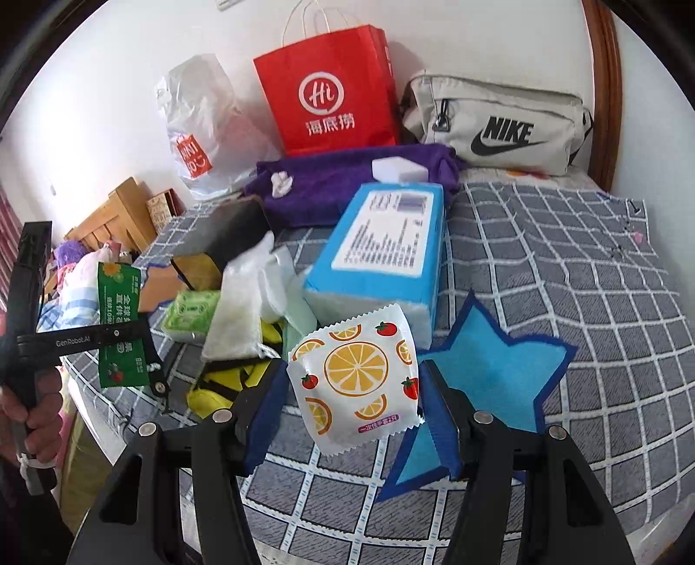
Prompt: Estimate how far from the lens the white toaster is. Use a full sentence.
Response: I can't see the white toaster here.

Prompt: So how far is the fruit-print packet at (354, 383) from point (524, 395)? Tell me briefly.
Response: Straight-line distance, the fruit-print packet at (354, 383) to point (524, 395): 4.8 in.

Prompt: Where in the image can you see a white sponge?
Response: (400, 170)

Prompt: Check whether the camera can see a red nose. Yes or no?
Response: no

Prompt: Locate the blue star and estimate the distance from the camera (inches).
Response: (491, 374), 6.4 in

